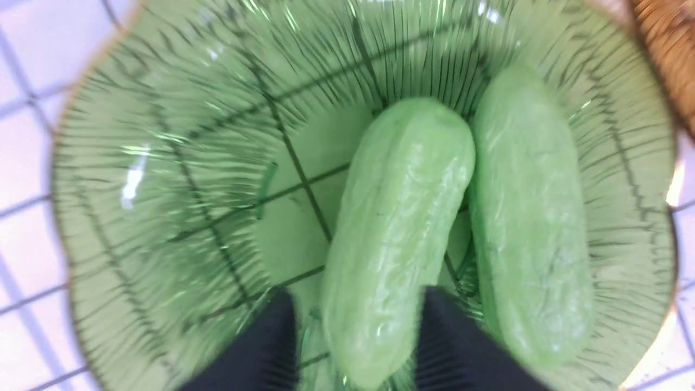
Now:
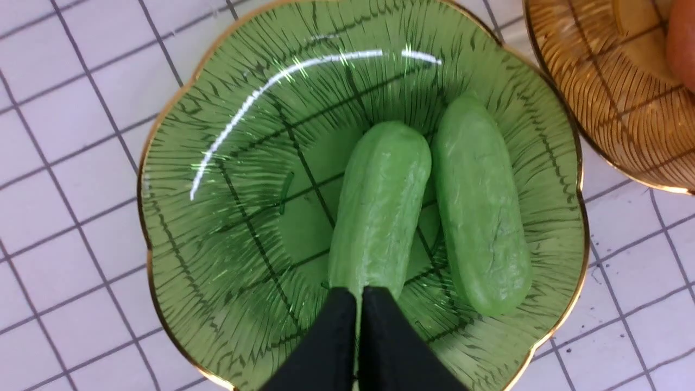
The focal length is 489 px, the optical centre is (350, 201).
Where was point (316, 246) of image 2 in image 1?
[305, 263]
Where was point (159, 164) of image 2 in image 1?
[83, 146]
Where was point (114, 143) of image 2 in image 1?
[27, 114]
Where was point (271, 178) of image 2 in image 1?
[245, 170]
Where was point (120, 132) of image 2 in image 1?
[37, 99]
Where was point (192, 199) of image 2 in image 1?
[134, 195]
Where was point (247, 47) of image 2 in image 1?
out of view
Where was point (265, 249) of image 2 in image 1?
[236, 265]
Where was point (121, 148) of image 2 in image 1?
[39, 122]
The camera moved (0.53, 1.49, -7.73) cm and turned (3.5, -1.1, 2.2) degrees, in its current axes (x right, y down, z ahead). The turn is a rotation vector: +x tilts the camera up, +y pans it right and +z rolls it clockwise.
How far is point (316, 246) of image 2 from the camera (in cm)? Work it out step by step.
Match in image 1: (305, 263)
Lens distortion: small
Without the rotation = (305, 263) rotated by (-3.5, 1.1, -2.2) degrees = (317, 295)
Parallax in y = 295 − 246 = 49 px
Pixels from centre = 295 − 201 = 94 px
Depth = (focal length × move down − pixels from centre × move ahead) / parallax = (489 × 1.49 − 94 × (-7.73)) / 49 = (728.61 − (-726.62)) / 49 = 1455.23 / 49 = 29.7 cm
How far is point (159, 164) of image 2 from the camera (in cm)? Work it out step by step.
Match in image 1: (83, 146)
Lens distortion: small
Without the rotation = (83, 146) rotated by (-3.5, 1.1, -2.2) degrees = (95, 186)
Parallax in x = 95 − 159 = -64 px
Pixels from centre = 95 − 350 = -255 px
Depth = (focal length × move right − pixels from centre × move ahead) / parallax = (489 × 0.53 − (-255) × (-7.73)) / (-64) = (259.17 − 1971.15) / (-64) = -1711.98 / (-64) = 26.7 cm
